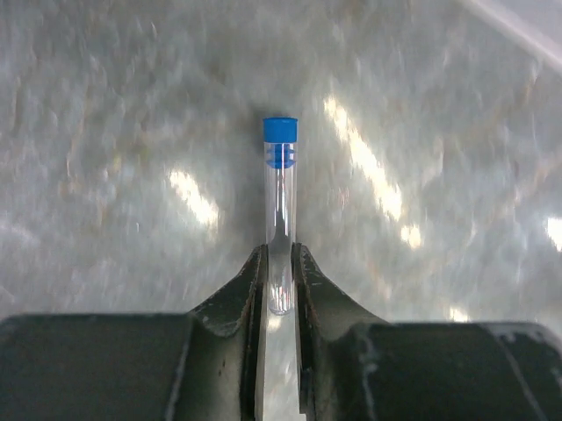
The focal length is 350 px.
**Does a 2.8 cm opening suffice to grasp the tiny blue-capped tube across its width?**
Yep.

